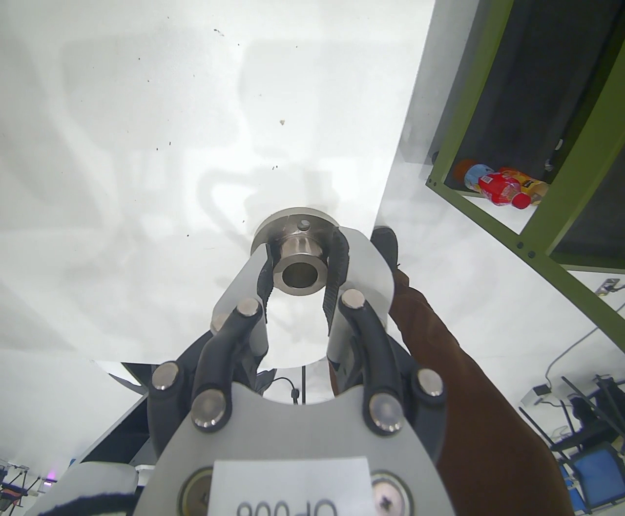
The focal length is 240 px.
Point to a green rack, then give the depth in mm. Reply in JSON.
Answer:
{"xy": [464, 122], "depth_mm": 507}

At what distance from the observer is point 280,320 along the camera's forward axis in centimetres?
17.9

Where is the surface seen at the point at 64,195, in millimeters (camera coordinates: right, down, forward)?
(-129, -29, 120)

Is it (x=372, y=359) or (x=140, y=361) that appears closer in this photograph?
(x=372, y=359)

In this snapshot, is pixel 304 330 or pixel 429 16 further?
pixel 304 330

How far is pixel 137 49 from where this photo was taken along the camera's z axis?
8.6cm

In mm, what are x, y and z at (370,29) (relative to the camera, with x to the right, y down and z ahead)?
(26, -82, 83)

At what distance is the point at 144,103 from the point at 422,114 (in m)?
0.711

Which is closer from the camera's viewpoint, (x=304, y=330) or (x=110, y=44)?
(x=110, y=44)

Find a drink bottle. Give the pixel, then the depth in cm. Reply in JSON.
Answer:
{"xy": [493, 188], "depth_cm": 48.2}

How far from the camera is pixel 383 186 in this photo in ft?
0.390

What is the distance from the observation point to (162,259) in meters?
0.146

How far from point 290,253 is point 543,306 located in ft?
5.024

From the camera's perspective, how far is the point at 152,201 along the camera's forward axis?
12.4cm

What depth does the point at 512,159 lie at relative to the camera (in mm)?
566

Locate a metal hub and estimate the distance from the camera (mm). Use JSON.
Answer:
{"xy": [293, 230], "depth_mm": 127}

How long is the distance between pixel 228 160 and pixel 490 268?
1.128 meters

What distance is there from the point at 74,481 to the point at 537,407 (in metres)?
2.434

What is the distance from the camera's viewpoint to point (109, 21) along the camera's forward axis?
7.9 cm

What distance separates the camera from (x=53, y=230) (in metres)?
0.132
